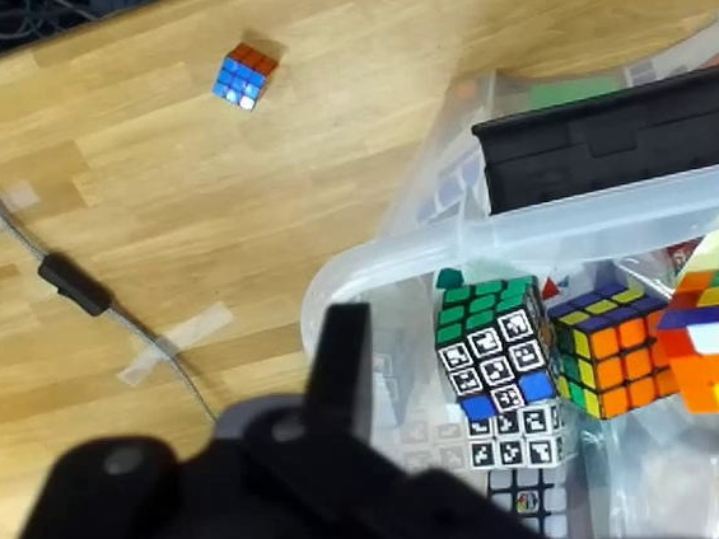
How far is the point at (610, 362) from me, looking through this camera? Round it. 20 inches
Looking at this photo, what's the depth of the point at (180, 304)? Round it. 30 inches
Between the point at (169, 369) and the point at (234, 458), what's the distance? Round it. 27 inches
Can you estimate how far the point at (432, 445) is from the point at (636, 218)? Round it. 9 inches
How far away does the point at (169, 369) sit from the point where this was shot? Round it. 31 inches
